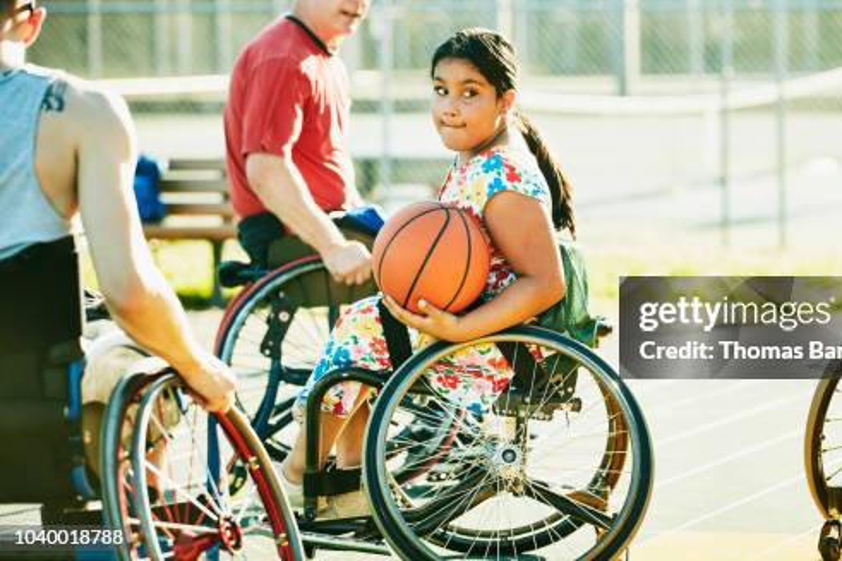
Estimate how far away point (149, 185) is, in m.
14.68
